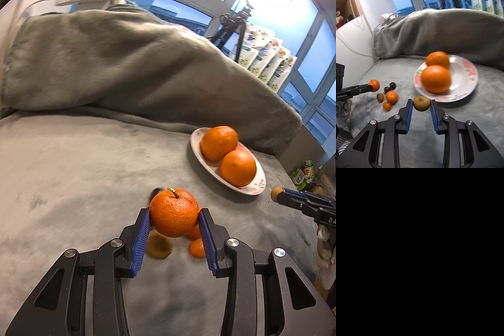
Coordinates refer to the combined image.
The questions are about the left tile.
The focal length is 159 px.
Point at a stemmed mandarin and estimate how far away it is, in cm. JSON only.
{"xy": [173, 212], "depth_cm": 11.0}
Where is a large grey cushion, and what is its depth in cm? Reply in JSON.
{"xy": [125, 70], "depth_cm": 20.7}
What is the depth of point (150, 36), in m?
0.182
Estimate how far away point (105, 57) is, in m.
0.189
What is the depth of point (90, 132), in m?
0.227
